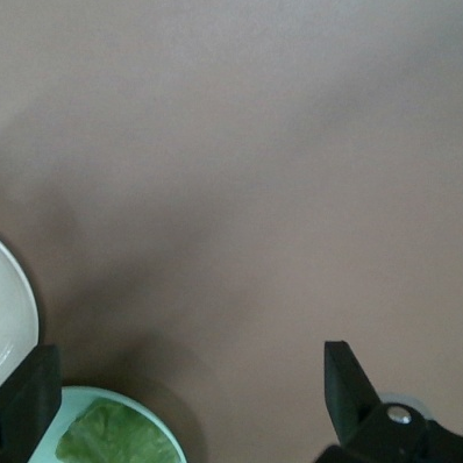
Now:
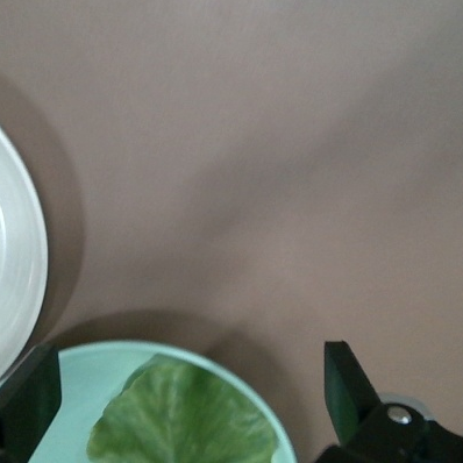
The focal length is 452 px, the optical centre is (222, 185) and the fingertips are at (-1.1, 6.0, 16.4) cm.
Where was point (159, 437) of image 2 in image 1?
[99, 449]
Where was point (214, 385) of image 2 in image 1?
[139, 419]
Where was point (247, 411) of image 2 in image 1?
[160, 436]
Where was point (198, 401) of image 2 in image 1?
[127, 429]
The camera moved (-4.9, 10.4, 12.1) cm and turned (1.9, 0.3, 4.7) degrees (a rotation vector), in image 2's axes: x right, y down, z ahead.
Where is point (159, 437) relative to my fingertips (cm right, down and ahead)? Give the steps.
Match in image 1: (99, 449)
Lens distortion: small
Corrected for the turn = (99, 449) rotated by (-1.9, -0.3, -4.7) degrees = (117, 479)
Parallax in x = 117 - 159 = -42 px
Pixels from centre = 117 - 222 = -105 px
Depth = (focal length * move right - pixels from centre * move ahead) / parallax = (452 * (-4.9) - (-105) * 12.1) / (-42) = (-2214.8 - (-1270.5)) / (-42) = -944.3 / (-42) = 22.5 cm
Right of the camera = (x - centre x) * depth / focal length = (159 - 222) * 22.5 / 452 = -3.1 cm
Down from the camera = (y - centre y) * depth / focal length = (437 - 185) * 22.5 / 452 = 12.5 cm
From the fingertips = (right, down, depth) - fingertips = (-3.1, 12.5, 22.5) - (-1.1, 6.0, 16.4) = (-2.0, 6.5, 6.1) cm
Is that point where the fingertips would close? no
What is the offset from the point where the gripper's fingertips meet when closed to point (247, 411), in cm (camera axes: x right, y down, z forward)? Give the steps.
Match in image 1: (160, 436)
Lens distortion: small
Corrected for the turn = (160, 436) rotated by (-1.9, -0.3, -4.7) degrees = (178, 461)
Parallax in x = 178 - 247 = -69 px
Pixels from centre = 178 - 222 = -44 px
Depth = (focal length * move right - pixels from centre * move ahead) / parallax = (452 * (-4.9) - (-44) * 12.1) / (-69) = (-2214.8 - (-532.4)) / (-69) = -1682.4 / (-69) = 24.4 cm
Right of the camera = (x - centre x) * depth / focal length = (247 - 222) * 24.4 / 452 = 1.3 cm
Down from the camera = (y - centre y) * depth / focal length = (411 - 185) * 24.4 / 452 = 12.2 cm
From the fingertips = (right, down, depth) - fingertips = (1.3, 12.2, 24.4) - (-1.1, 6.0, 16.4) = (2.4, 6.2, 8.0) cm
Is that point where the fingertips would close? no
